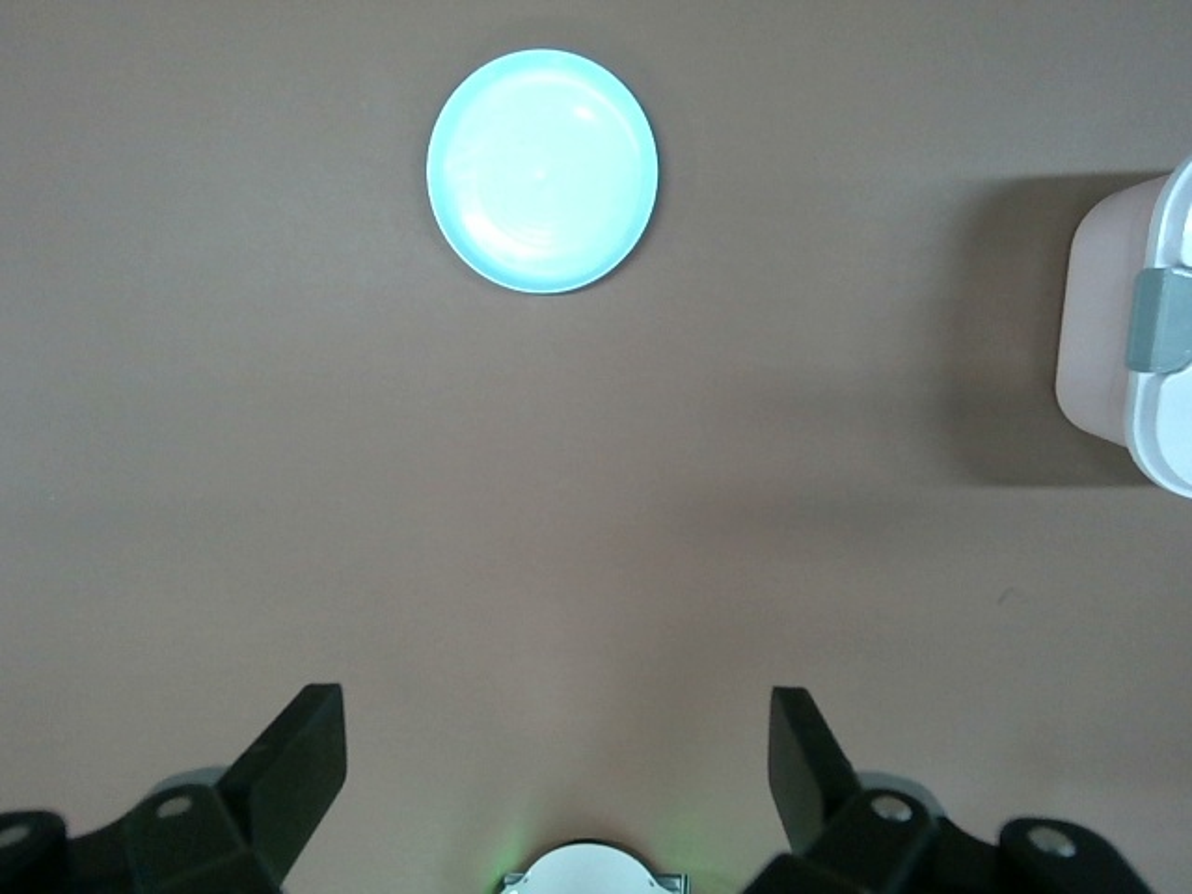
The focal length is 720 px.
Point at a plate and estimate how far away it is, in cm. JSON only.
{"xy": [544, 153], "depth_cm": 58.2}
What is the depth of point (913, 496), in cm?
63.6
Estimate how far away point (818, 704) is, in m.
0.68
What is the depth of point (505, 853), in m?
0.73
